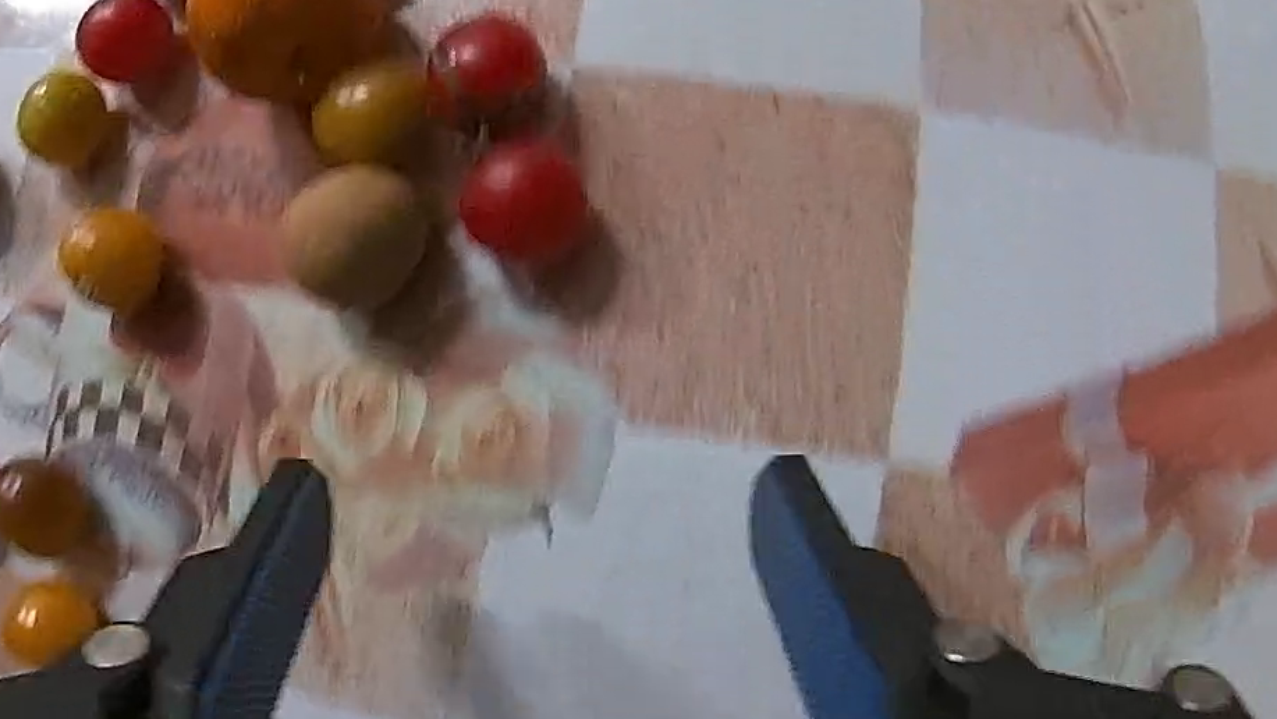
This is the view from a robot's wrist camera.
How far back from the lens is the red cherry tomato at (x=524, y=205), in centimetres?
Maybe 14 cm.
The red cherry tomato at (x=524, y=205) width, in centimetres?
2 cm
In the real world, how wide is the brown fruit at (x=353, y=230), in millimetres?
It measures about 24 mm.
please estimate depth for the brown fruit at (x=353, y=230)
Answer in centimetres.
Looks like 14 cm.
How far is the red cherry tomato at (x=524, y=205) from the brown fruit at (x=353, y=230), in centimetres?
Best guess: 3 cm.
